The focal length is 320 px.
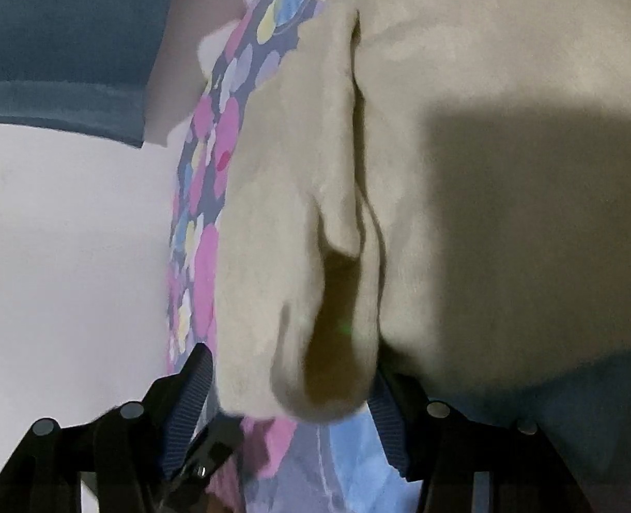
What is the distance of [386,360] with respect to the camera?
107mm

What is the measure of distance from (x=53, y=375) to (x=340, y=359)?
1.268 meters

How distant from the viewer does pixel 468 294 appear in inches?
3.56

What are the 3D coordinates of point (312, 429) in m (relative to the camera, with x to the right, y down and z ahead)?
(0.000, 0.095, 0.155)

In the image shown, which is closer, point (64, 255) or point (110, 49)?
point (110, 49)

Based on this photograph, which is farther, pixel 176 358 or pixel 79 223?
pixel 79 223

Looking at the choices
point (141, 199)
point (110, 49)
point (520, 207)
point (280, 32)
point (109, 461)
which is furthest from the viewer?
point (141, 199)

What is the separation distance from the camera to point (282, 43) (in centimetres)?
30.2

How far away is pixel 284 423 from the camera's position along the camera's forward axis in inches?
7.17

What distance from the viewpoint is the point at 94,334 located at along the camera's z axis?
0.964m

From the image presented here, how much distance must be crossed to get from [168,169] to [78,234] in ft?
1.892

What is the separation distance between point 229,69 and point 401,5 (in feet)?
1.554

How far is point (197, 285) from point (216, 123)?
30.5 cm

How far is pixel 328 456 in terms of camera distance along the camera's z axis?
13.7 cm

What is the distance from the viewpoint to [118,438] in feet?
0.184

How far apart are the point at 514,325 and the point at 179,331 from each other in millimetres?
717

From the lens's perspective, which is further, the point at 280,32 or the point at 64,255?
the point at 64,255

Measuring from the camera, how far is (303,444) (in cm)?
15.9

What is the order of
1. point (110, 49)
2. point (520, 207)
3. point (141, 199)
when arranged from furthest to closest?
point (141, 199)
point (110, 49)
point (520, 207)

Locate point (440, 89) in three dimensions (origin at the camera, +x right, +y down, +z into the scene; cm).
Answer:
(5.0, -6.4, 10.4)

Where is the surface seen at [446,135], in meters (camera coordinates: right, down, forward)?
(0.048, -0.044, 0.102)

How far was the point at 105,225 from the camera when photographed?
106.5cm

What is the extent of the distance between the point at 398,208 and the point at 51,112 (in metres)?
0.819
